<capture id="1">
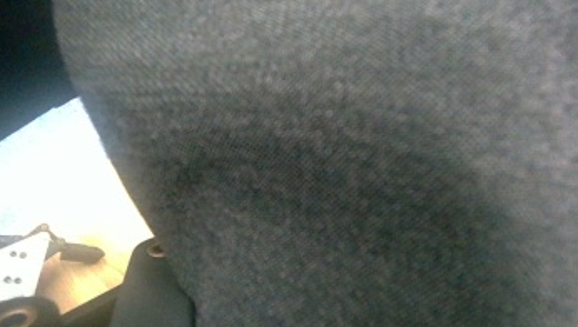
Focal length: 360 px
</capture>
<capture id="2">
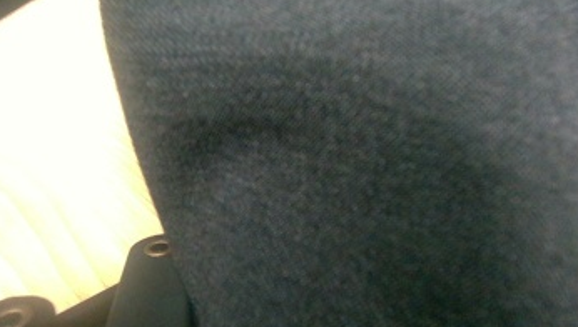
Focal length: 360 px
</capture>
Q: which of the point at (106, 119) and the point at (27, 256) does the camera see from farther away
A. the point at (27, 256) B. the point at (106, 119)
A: B
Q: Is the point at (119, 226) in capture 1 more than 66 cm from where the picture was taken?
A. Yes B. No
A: B
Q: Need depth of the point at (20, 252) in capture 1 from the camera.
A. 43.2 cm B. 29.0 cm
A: B
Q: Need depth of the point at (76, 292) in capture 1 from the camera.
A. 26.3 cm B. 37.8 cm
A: B
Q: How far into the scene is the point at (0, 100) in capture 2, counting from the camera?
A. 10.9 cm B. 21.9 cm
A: B
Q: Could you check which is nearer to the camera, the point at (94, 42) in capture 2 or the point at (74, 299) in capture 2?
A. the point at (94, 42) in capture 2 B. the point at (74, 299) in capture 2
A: B
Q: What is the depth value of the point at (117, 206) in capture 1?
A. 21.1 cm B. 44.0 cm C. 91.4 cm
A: B
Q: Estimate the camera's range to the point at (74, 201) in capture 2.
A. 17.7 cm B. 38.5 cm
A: A
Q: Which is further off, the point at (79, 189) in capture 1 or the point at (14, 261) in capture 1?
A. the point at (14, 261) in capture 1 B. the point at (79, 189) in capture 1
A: B
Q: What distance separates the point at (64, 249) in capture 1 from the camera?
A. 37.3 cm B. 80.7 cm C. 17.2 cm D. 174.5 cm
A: A
